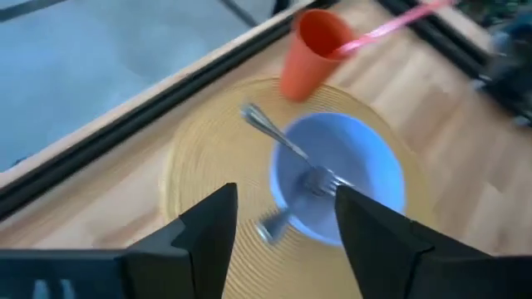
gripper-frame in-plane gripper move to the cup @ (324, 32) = 61 millimetres right, then 82 millimetres up
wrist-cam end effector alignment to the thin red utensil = 93 millimetres right, then 67 millimetres up
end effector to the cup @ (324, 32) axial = 280 millimetres
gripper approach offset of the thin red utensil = 248 millimetres
